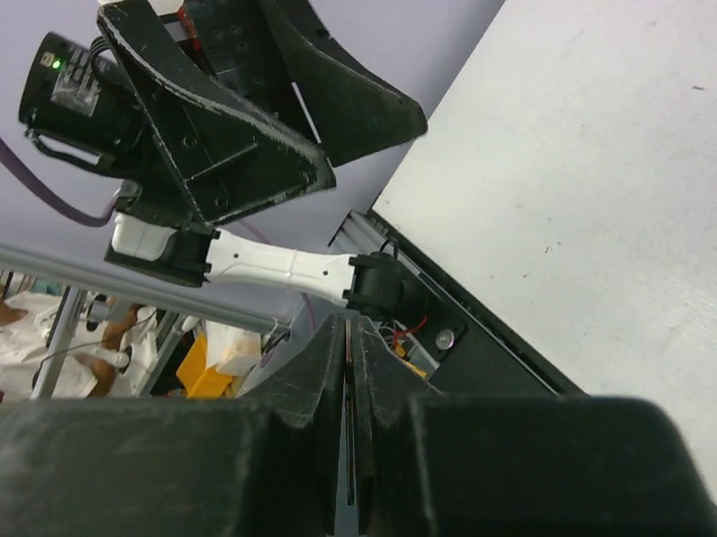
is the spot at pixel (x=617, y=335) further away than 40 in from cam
No

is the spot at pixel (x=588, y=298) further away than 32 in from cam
No

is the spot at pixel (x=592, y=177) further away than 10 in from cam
Yes

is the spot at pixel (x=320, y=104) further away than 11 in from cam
No

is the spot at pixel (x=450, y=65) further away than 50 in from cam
No

